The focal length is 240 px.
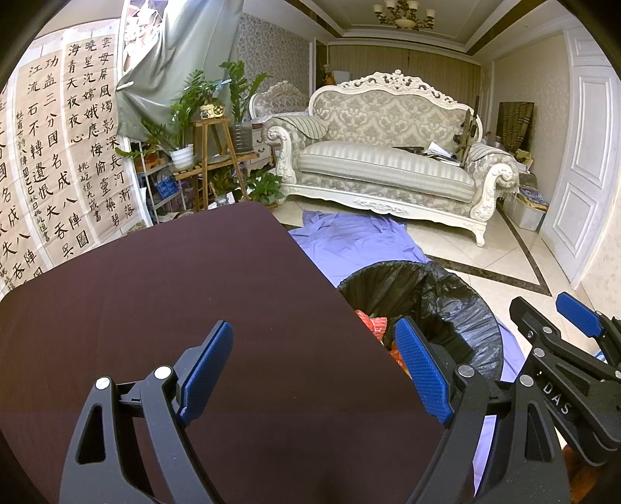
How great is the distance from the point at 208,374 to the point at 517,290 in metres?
1.617

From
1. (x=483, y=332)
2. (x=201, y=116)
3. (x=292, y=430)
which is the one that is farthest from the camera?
(x=201, y=116)

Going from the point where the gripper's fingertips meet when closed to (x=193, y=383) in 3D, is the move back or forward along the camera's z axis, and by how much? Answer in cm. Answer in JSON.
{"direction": "back", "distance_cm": 6.5}

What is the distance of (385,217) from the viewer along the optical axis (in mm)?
1634

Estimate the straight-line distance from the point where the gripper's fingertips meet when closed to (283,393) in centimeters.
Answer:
7.1

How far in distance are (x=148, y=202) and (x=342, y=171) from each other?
1.288m

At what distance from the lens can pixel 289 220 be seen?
1617 millimetres

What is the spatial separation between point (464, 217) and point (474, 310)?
1343 mm

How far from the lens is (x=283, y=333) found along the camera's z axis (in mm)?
199

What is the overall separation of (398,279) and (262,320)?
0.879 feet

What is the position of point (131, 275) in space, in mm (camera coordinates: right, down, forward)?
(-248, 19, 254)

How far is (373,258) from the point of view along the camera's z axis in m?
1.272

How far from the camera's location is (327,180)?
1.597 m

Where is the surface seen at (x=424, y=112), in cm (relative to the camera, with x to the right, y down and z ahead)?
(93.5, -126.3, 156.4)

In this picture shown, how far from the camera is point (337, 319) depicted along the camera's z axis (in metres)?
0.213

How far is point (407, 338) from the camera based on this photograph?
9.9 centimetres

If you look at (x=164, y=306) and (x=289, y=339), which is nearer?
(x=289, y=339)

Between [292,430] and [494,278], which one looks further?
[494,278]

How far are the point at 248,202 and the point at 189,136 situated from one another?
1.160 metres

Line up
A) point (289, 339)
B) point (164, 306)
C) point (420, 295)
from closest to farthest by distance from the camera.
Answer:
1. point (289, 339)
2. point (164, 306)
3. point (420, 295)

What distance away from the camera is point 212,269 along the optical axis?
26.8cm

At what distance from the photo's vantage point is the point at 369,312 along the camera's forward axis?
406mm

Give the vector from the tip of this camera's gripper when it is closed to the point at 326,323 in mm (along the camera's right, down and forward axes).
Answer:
(12, 21, 79)

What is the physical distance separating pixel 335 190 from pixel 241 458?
163.9 centimetres

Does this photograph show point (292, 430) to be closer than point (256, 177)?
Yes

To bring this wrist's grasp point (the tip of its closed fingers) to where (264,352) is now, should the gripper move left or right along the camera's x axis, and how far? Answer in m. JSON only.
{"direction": "left", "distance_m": 0.041}

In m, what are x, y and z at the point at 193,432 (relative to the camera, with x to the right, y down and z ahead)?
(-0.086, 0.123, 0.121)
